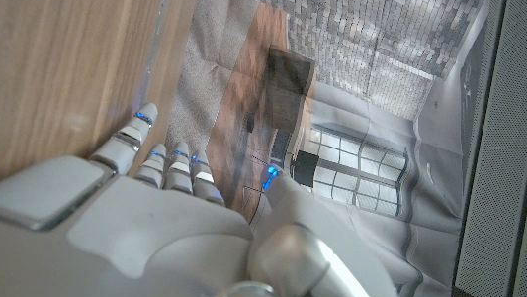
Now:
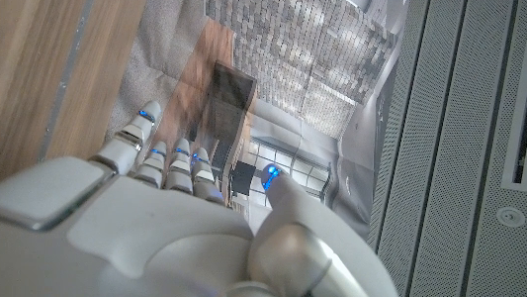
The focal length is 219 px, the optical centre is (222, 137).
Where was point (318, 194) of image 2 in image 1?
[393, 184]
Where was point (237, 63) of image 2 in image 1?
[293, 46]
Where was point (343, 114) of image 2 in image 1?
[418, 91]
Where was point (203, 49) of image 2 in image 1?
[255, 36]
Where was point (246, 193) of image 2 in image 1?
[310, 185]
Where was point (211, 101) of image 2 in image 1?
[266, 89]
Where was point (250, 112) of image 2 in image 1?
[309, 97]
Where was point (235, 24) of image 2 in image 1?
[288, 4]
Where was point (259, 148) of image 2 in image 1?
[322, 135]
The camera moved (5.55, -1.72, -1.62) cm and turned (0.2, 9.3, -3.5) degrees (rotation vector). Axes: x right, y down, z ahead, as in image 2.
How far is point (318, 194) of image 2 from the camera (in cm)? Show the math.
Match in image 1: (393, 184)
Lens distortion: small
Without the rotation = (393, 184) rotated by (-0.2, -9.3, 3.5) degrees = (339, 188)
Parallax in x = 339 - 318 = 21 px
Pixels from centre = 339 - 222 = 117 px
Depth = (focal length * move right - pixels from centre * move ahead) / parallax = (219 * 5.55 - 117 * (-1.62)) / 21 = (1215.45 - (-189.54)) / 21 = 1404.99 / 21 = 66.9 cm
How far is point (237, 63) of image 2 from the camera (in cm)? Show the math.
Match in image 1: (293, 46)
Lens distortion: small, but non-square pixels can throw off triangulation
Estimated depth ≈ 57.6 cm
